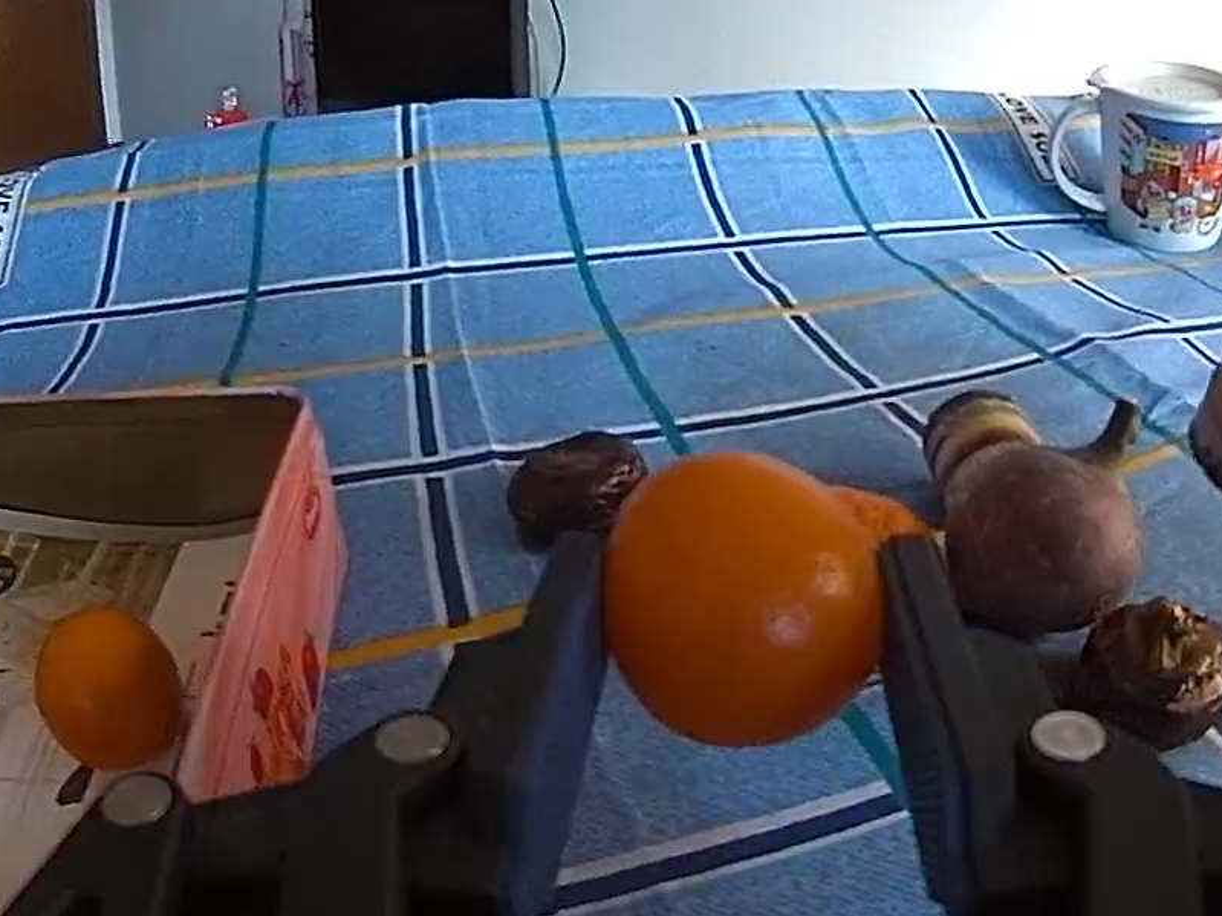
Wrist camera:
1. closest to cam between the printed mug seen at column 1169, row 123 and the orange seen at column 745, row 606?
the orange
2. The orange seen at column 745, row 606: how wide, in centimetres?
about 3 cm
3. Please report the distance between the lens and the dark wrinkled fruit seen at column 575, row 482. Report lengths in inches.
about 9 in
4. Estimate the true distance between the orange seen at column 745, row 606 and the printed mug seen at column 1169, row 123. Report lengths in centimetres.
about 46 cm
